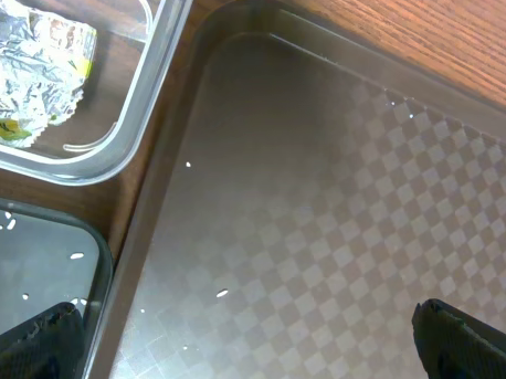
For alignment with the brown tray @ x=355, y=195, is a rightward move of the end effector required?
yep
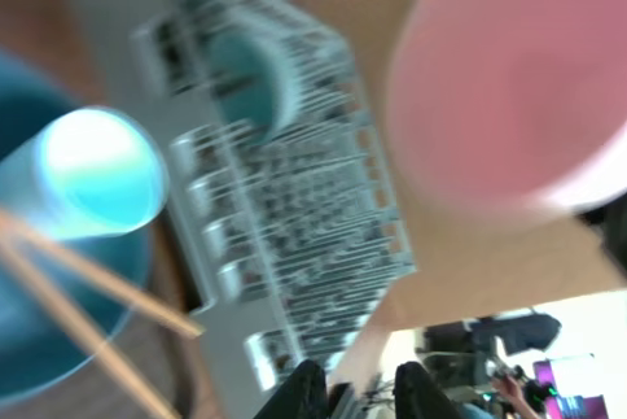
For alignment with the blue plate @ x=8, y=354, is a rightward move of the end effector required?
nope
